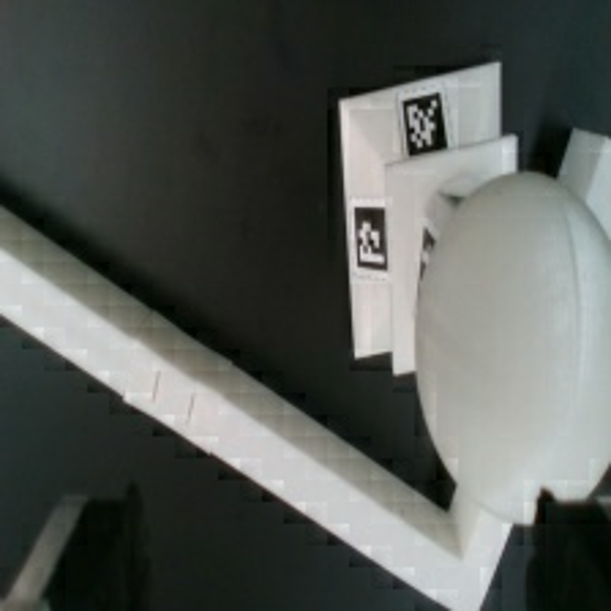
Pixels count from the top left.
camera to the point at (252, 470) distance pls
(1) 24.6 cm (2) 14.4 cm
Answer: 1
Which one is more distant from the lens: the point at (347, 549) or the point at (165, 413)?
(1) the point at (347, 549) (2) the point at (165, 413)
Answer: 1
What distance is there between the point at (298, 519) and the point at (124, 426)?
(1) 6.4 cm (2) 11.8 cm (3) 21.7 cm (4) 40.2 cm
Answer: 2
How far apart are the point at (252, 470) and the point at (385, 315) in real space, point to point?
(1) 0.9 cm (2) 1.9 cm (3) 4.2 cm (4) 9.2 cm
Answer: 4
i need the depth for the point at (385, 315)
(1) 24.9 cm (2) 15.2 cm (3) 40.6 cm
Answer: 1
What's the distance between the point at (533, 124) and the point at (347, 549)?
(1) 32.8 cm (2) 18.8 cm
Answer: 2
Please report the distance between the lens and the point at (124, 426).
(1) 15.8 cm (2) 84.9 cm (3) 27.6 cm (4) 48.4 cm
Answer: 3
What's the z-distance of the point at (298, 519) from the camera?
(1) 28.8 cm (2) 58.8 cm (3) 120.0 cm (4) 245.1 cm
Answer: 1
